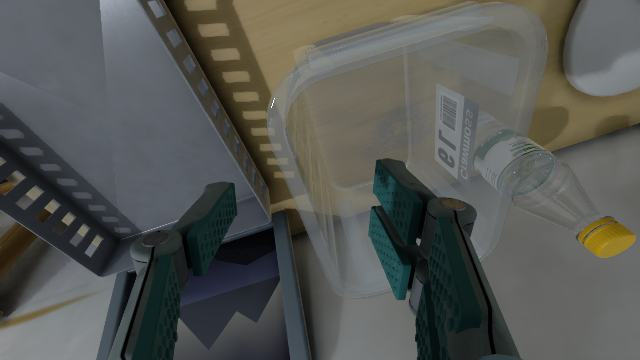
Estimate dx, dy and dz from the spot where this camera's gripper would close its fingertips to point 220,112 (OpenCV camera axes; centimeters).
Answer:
(-10.4, -9.1, 17.8)

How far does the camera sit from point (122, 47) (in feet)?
0.902

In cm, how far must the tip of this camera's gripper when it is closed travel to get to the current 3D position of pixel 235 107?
24.6

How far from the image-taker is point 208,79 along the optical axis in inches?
12.13

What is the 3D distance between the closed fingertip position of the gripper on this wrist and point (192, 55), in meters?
0.243

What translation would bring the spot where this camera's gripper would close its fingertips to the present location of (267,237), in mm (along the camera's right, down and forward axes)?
(-73, 72, 290)

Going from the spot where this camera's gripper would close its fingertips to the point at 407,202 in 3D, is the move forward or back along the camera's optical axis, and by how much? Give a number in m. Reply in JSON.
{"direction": "back", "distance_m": 0.033}

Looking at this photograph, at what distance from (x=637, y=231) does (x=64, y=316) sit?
2.878ft

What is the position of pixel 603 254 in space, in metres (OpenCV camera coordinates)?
(0.243, 0.064, 0.236)

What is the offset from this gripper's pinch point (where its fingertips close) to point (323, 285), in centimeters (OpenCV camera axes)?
(1.2, 13.6, 26.5)

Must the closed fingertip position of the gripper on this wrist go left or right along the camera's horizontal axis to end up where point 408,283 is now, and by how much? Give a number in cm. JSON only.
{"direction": "right", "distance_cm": 4.4}

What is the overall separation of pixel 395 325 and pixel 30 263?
85.6 centimetres

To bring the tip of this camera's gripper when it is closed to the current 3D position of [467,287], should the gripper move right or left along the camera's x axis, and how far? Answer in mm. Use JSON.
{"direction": "right", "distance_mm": 38}

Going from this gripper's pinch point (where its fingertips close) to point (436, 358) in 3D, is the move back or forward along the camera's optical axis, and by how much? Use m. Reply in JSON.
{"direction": "back", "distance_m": 0.060}

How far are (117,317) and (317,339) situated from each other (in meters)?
0.293

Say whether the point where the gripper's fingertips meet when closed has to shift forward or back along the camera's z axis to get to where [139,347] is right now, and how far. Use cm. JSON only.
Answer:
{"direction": "back", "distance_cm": 7.3}

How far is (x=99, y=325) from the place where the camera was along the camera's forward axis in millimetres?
459

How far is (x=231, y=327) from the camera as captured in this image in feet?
1.168

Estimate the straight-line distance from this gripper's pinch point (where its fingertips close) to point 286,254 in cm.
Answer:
27.6

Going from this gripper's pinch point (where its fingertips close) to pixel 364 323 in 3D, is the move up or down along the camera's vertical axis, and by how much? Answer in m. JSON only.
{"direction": "down", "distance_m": 0.162}
